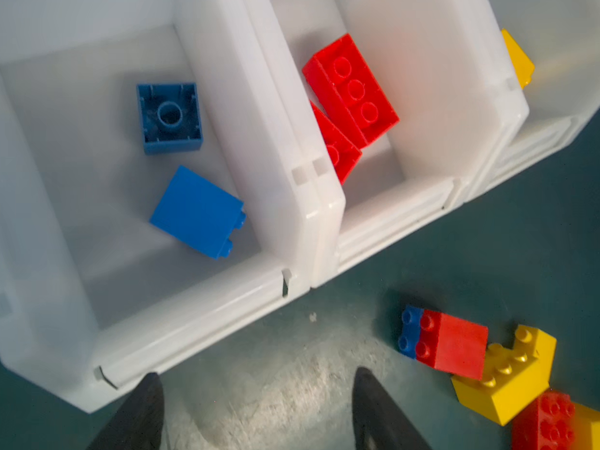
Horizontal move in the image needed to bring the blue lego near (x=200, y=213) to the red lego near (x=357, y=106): right.
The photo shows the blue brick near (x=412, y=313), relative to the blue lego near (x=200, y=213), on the right.
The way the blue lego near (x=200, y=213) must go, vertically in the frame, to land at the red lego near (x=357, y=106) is up.
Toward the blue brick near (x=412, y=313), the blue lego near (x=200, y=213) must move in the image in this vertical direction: down.
